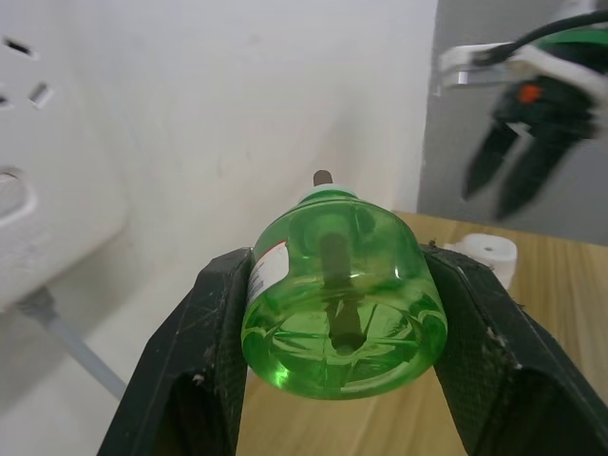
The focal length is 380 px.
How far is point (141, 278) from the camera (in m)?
0.195
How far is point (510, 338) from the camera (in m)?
0.060
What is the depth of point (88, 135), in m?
0.122
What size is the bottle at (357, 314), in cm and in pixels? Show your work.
Physical size ≈ 4.6 cm
Opposite edges: (254, 249), (432, 362)
Size in pixels = sqrt((432 - 254)^2 + (362 - 249)^2) = 211 px
